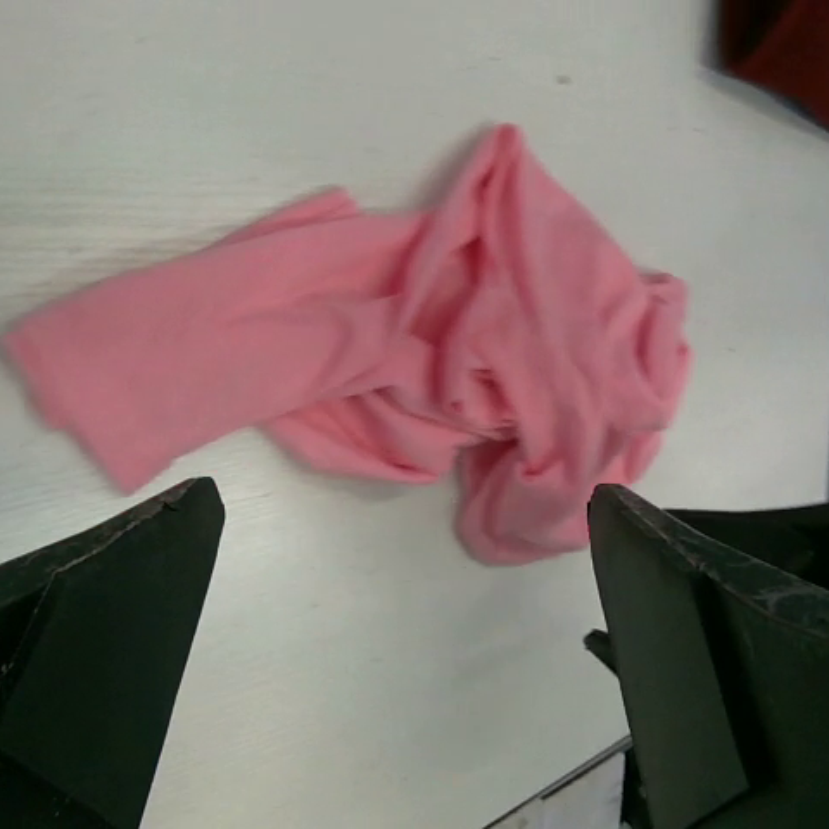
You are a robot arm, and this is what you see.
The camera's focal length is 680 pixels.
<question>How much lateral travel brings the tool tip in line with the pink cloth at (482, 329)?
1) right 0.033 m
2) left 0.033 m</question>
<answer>1</answer>
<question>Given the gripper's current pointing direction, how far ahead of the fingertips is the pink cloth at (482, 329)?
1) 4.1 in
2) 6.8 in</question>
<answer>2</answer>
